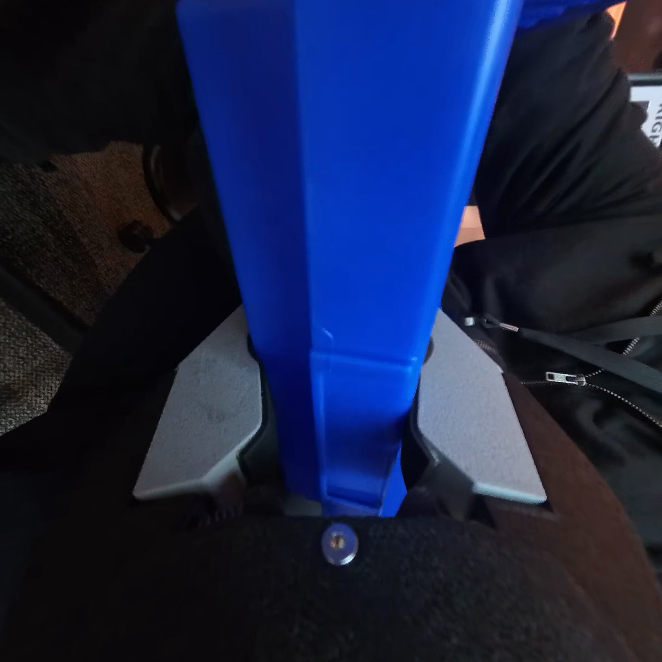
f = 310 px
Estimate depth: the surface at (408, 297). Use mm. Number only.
62
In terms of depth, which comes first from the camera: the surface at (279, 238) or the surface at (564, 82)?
surface at (279, 238)
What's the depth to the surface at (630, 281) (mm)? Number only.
278
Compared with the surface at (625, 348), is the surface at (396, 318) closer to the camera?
yes
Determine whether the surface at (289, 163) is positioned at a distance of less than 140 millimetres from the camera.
yes
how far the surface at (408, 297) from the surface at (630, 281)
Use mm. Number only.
344
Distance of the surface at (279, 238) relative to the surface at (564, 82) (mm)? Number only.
355
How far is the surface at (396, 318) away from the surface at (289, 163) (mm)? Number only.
36
